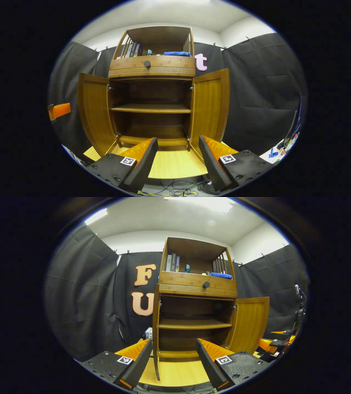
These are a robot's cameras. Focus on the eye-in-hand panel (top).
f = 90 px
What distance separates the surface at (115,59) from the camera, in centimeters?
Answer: Somewhere near 42.6 cm.
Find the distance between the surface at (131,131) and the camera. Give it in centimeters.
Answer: Estimated at 70.1 cm.
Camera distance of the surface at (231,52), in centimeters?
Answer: I'd say 94.0 cm.
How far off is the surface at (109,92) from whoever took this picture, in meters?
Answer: The camera is 0.466 m from the surface at (109,92).
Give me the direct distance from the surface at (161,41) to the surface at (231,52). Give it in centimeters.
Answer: 104.9 cm or so.
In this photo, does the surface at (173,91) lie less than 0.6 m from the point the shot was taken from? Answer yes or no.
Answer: No.
